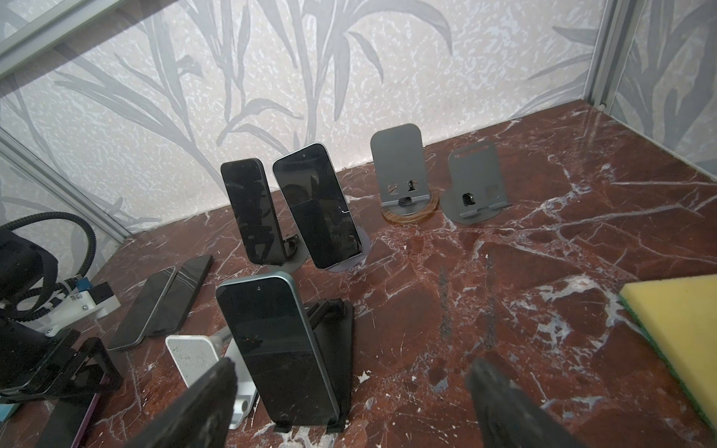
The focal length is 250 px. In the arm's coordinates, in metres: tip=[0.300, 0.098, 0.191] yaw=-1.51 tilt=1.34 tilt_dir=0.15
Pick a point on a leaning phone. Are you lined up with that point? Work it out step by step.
Leaning phone: pixel (279, 349)
Spot straight below the gripper: below the image
Gap right in the image ≈ -0.092 m
Gap up in the image ≈ 0.059 m
Image right, in the arm's axes = (cos(yaw), sin(yaw)) = (cos(-1.51), sin(-1.51)) = (0.061, -0.998)
Image up, in the arm's axes = (-sin(yaw), cos(yaw)) = (0.998, 0.061)
Move = gap right × image right + gap up × image up = -0.092 × (0.061, -0.998) + 0.059 × (0.998, 0.061) = (0.053, 0.095) m
Target = tip + move = (0.300, 0.098) + (0.053, 0.095) = (0.353, 0.193) m
Distance to move = √(0.053² + 0.095²) = 0.109 m
Lined up (within 0.02 m)? 0.109 ≥ 0.02, so no
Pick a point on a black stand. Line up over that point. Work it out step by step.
Black stand: pixel (338, 329)
Spot straight below the gripper: below the image
Gap right in the image ≈ -0.075 m
Gap up in the image ≈ 0.115 m
Image right, in the arm's axes = (cos(yaw), sin(yaw)) = (cos(-1.51), sin(-1.51)) = (0.061, -0.998)
Image up, in the arm's axes = (-sin(yaw), cos(yaw)) = (0.998, 0.061)
Move = gap right × image right + gap up × image up = -0.075 × (0.061, -0.998) + 0.115 × (0.998, 0.061) = (0.110, 0.082) m
Target = tip + move = (0.300, 0.098) + (0.110, 0.082) = (0.410, 0.180) m
Distance to move = √(0.110² + 0.082²) = 0.137 m
Lined up before moving (within 0.02 m)? 0.137 ≥ 0.02, so no
